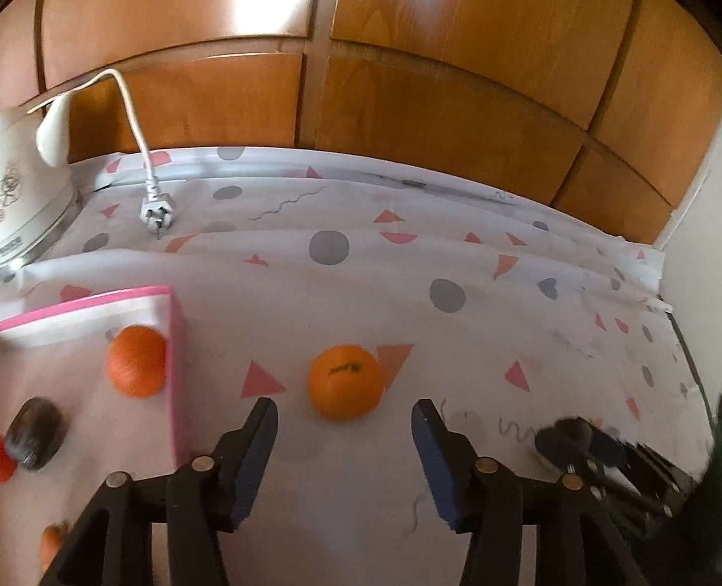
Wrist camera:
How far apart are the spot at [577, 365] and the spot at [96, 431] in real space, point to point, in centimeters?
37 centimeters

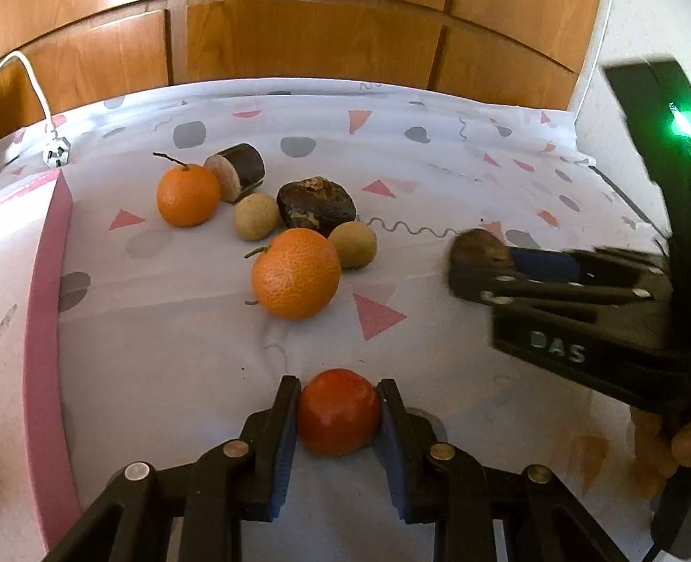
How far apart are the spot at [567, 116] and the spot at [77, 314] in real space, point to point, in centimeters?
73 centimeters

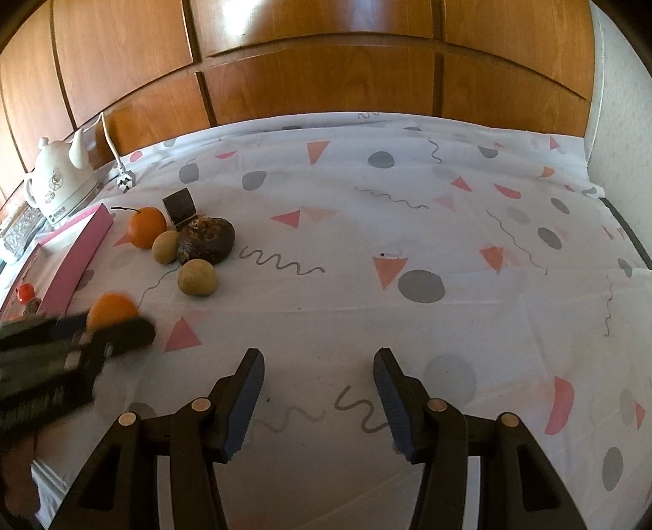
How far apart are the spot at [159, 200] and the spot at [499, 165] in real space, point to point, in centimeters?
41 centimeters

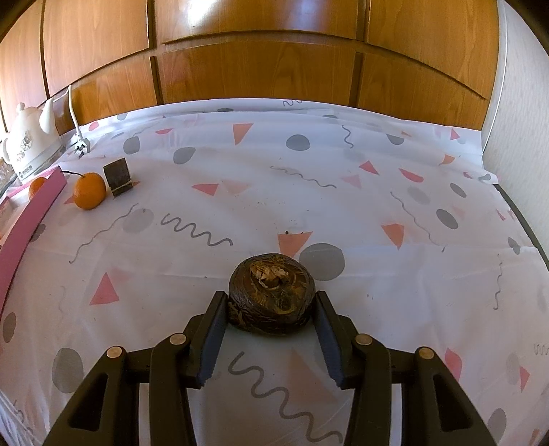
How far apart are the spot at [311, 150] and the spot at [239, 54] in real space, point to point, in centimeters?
25 centimeters

